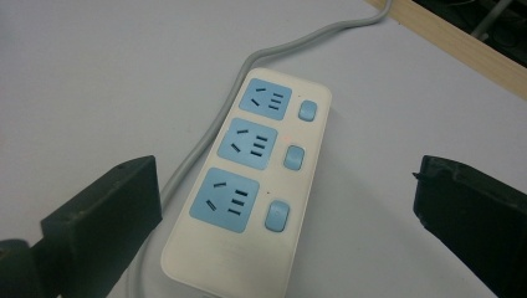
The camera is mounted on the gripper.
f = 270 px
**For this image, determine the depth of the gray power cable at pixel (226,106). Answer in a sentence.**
The depth is 21.9 centimeters.

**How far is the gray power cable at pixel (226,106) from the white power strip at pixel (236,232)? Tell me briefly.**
Straight line: 10.6 centimeters.

